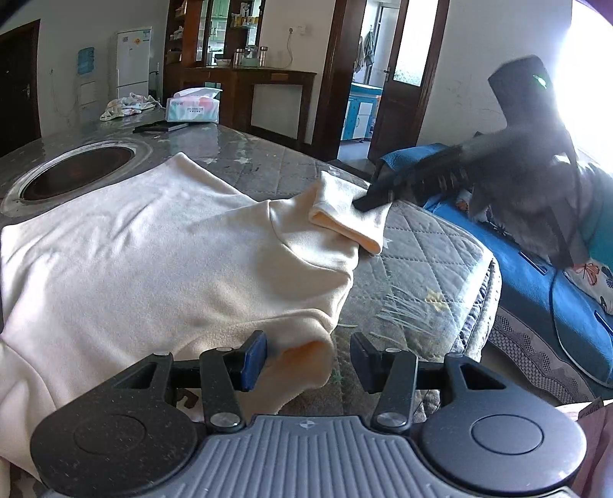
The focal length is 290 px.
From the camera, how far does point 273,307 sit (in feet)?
0.618

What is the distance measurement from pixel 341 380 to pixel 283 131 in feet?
8.387

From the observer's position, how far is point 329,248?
0.238m

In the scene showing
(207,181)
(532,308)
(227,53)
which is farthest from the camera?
(227,53)

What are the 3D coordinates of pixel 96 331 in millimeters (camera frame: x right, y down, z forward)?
(-139, 41, 145)

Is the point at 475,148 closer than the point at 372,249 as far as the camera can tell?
Yes

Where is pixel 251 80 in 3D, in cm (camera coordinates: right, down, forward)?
(-37.1, -121.1, 151.1)

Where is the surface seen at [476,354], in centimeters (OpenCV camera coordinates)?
(13.0, 6.6, 18.5)

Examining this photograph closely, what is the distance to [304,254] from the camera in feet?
0.744

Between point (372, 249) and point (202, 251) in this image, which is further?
point (372, 249)

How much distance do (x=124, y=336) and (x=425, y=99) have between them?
1903 millimetres

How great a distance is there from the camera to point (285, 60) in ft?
6.329

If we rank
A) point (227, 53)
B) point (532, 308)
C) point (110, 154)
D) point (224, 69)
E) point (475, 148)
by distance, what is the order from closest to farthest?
point (475, 148)
point (110, 154)
point (532, 308)
point (224, 69)
point (227, 53)

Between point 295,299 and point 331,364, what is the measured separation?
59mm

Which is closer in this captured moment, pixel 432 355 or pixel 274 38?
pixel 432 355

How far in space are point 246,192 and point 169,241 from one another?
12.4 centimetres

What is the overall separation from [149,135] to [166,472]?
0.634 metres

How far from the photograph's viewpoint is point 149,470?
0.039 metres

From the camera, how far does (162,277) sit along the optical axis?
0.635 feet

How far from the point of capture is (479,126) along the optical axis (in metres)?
1.294

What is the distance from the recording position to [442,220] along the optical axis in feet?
1.127

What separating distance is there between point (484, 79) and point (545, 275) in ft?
3.801

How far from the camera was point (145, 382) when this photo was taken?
0.253 ft
